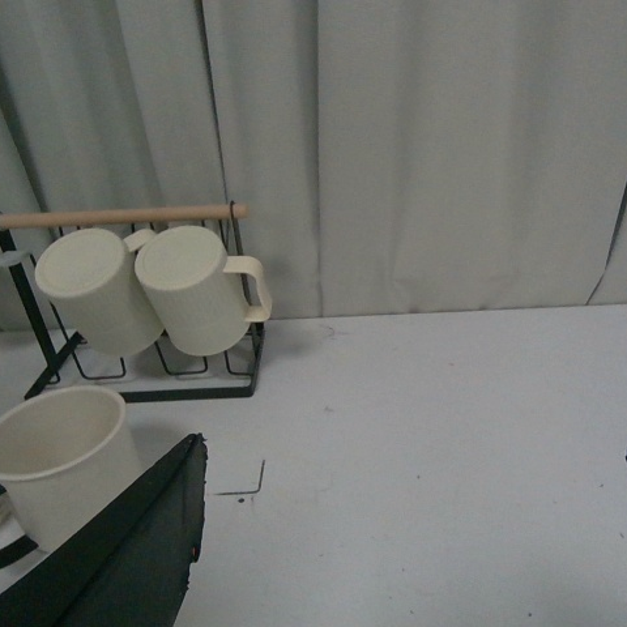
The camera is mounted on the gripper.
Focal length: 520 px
How far apart sideways are the gripper tips and the cup at (187,273), and in what direction? (in inches) A rough figure will do. -> 6 inches to the left
Along the approach vector, what's the offset from the TCP to the cup at (187,273)? (in inches) A rough figure will do. -> About 12 inches
